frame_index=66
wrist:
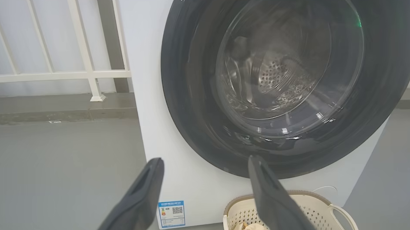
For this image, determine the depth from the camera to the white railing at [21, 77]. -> 41.0 inches.
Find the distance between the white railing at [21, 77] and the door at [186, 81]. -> 42.7 inches.
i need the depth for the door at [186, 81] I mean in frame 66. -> 14.5 inches.
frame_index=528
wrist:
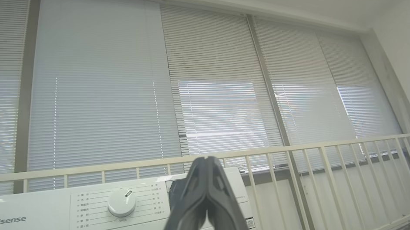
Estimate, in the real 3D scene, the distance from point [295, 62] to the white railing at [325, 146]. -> 33.0 inches.
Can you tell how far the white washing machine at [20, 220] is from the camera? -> 14.5 inches.
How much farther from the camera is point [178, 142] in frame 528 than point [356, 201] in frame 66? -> 27.6 inches.
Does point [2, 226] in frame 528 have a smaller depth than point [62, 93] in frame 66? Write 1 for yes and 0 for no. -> 1
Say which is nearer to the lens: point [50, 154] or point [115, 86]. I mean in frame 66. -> Point [50, 154].
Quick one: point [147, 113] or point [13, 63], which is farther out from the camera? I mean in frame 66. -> Point [13, 63].
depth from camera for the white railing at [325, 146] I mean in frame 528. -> 60.3 inches.
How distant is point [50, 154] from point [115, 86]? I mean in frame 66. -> 17.4 inches.
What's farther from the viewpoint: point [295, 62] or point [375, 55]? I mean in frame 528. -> Point [375, 55].
